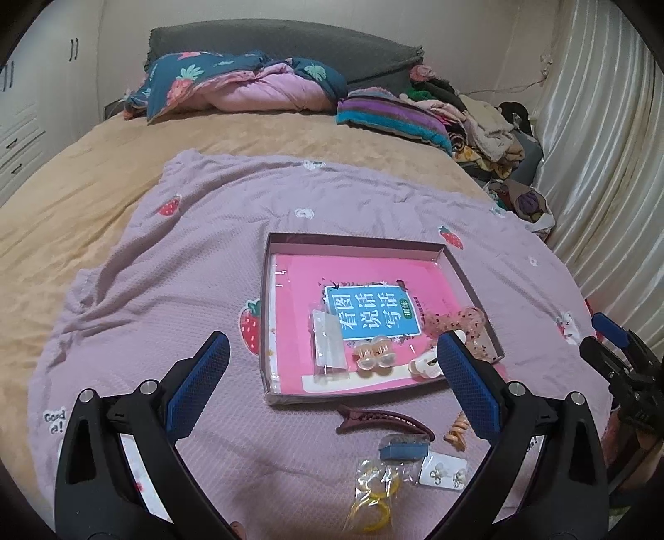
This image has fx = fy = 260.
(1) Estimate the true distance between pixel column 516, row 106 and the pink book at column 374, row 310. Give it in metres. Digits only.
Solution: 2.282
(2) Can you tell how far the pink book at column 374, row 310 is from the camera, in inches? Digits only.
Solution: 13.0
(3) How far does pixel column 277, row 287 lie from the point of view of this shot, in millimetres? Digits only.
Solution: 331
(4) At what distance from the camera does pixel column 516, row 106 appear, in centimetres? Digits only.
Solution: 138.8
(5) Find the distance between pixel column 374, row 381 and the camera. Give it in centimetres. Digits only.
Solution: 26.1
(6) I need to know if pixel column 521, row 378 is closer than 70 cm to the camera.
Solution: Yes
